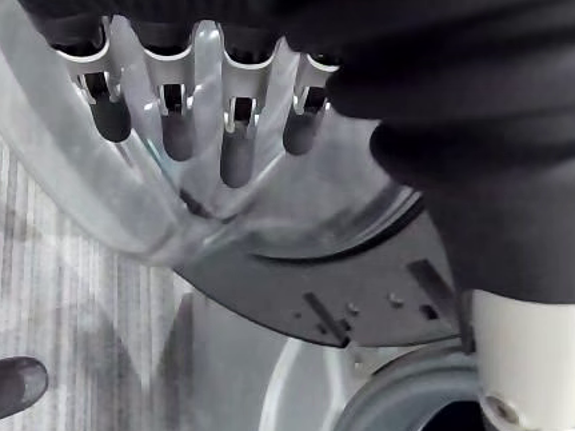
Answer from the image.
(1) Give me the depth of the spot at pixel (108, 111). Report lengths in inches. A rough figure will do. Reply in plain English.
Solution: It's 6 inches away.
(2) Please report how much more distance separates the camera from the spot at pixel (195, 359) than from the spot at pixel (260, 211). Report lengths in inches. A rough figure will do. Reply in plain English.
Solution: The spot at pixel (195, 359) is farther by 13 inches.
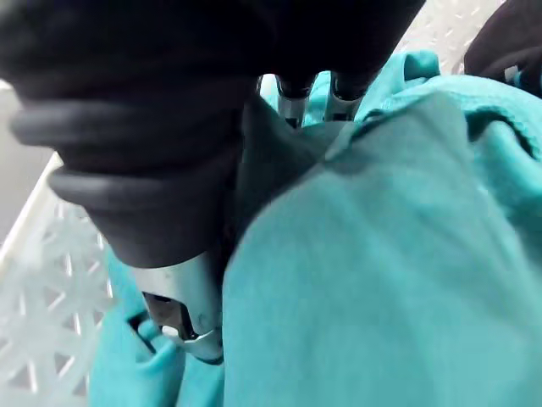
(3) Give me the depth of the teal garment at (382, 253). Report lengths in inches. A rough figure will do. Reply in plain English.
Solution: It's 3 inches away.
